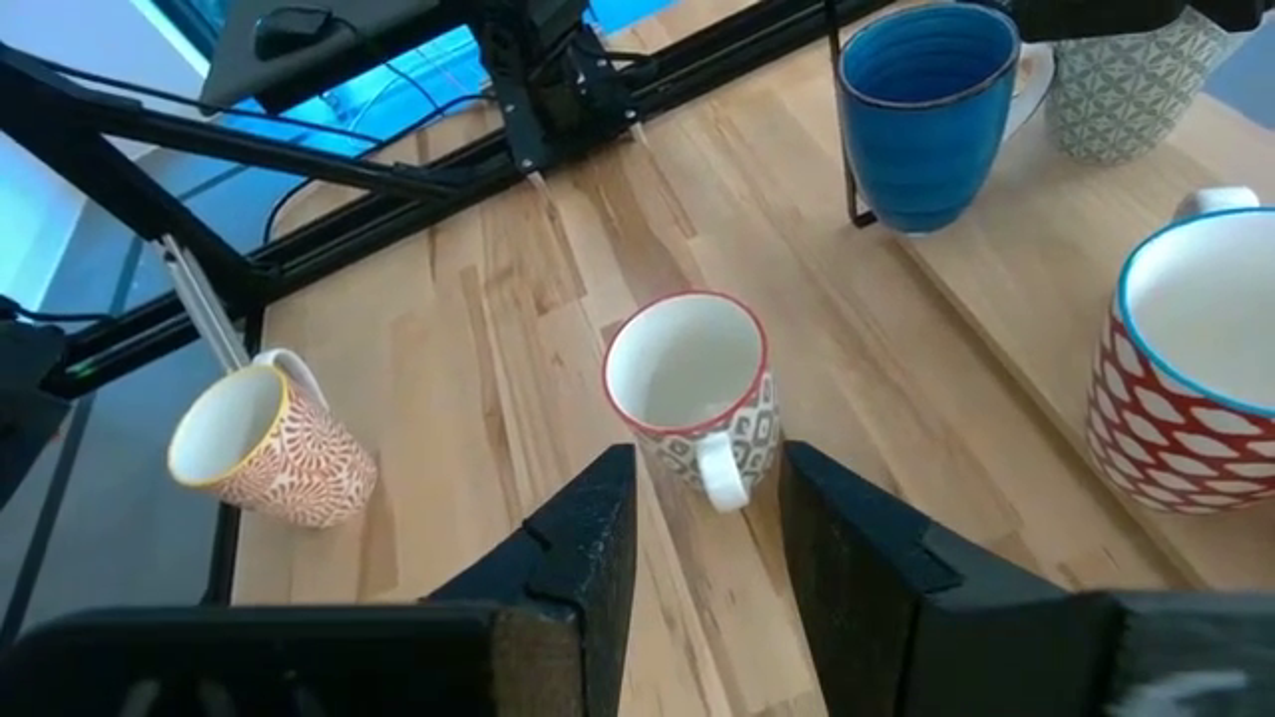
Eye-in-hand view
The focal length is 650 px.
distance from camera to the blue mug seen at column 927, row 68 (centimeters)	36
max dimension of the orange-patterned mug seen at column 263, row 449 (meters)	0.12
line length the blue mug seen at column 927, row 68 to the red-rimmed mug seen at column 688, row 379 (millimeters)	222
